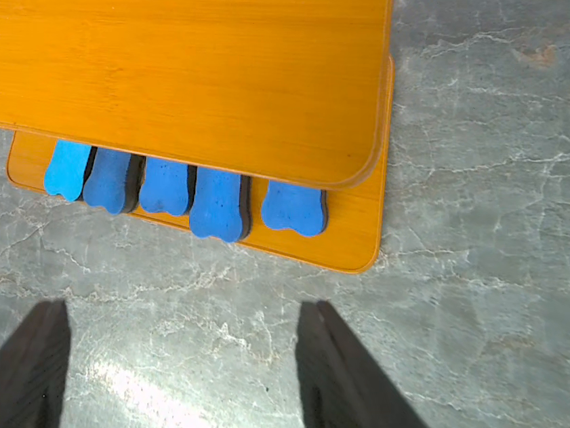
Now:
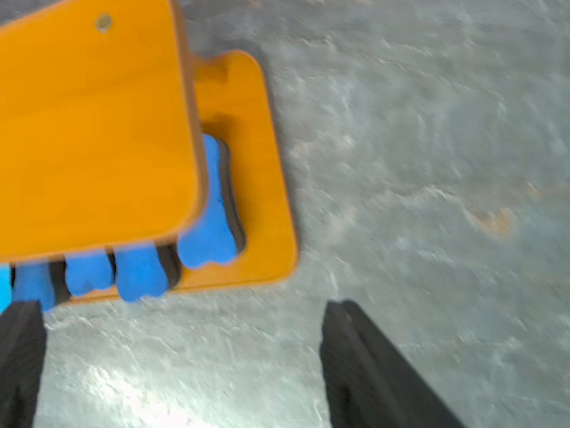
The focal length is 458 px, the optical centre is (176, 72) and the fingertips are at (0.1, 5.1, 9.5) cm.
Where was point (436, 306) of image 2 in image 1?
[486, 133]
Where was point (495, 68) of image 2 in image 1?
out of view
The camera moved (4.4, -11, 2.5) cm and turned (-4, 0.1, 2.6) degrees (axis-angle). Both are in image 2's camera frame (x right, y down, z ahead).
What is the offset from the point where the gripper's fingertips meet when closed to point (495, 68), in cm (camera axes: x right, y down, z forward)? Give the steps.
In image 1: out of view, so can't triangulate
Estimated depth ≈ 25.1 cm
Right of the camera = (x - centre x) × depth / focal length = (495 - 176) × 25.1 / 458 = 17.5 cm
Down from the camera = (y - centre y) × depth / focal length = (68 - 72) × 25.1 / 458 = -0.2 cm
From the fingertips = (right, down, depth) - fingertips = (17.5, -0.2, 25.1) - (0.1, 5.1, 9.5) = (17.4, -5.3, 15.6) cm
Between the fingers? no
